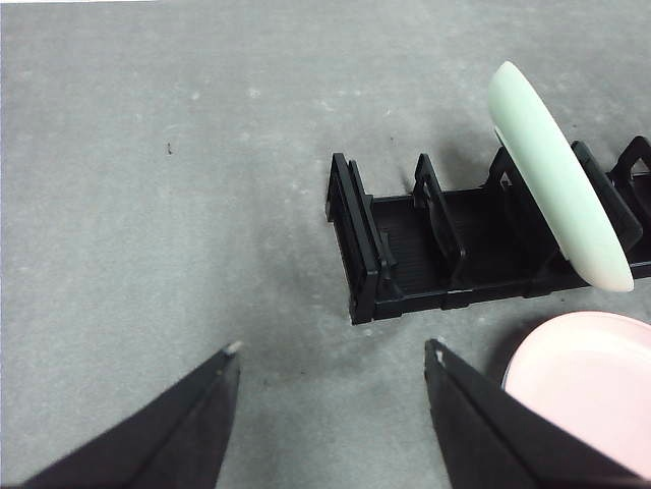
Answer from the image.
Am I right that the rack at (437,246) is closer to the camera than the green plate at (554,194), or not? no
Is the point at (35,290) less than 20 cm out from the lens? no
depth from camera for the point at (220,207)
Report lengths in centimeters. The camera is 43.7 cm from the point at (220,207).
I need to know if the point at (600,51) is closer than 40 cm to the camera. no
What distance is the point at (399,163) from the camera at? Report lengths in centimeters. The point at (399,163) sits about 49.2 cm away.
